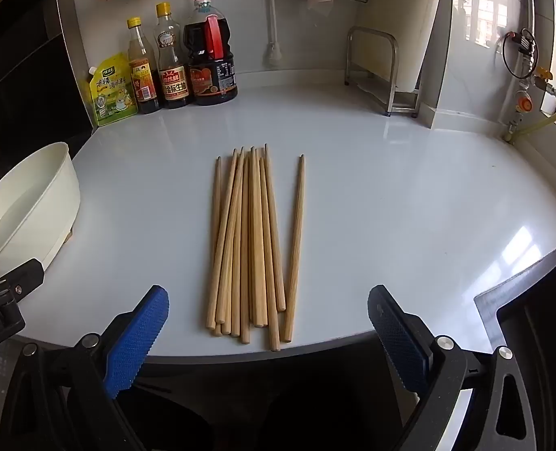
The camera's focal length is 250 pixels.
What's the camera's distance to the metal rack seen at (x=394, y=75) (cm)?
approximately 35.9 centimetres
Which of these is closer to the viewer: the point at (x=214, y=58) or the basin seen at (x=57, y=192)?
the basin seen at (x=57, y=192)
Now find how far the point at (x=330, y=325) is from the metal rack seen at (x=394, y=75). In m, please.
approximately 0.433 metres
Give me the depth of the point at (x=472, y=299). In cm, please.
approximately 17.6 centimetres
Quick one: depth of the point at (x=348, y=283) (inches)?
approximately 7.9 inches
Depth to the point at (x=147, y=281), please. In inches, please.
approximately 8.0 inches
